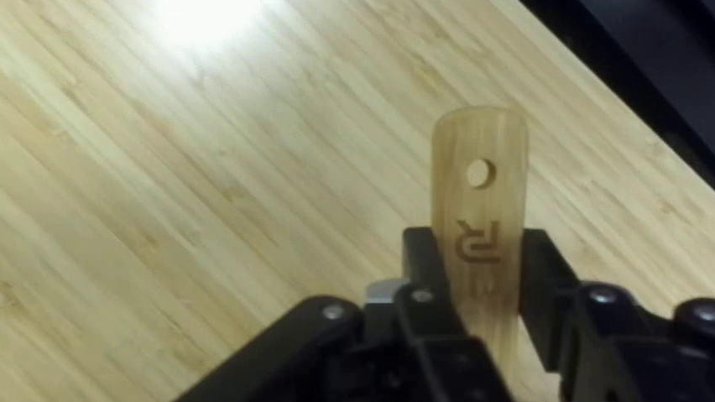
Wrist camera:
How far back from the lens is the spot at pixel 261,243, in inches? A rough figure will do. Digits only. 9
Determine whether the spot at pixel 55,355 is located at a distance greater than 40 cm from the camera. no
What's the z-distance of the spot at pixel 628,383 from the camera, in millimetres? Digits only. 94
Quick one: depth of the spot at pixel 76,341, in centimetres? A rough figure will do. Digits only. 22
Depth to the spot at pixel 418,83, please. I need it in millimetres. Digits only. 233
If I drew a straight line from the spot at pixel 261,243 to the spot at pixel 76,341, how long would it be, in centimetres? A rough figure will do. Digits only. 7
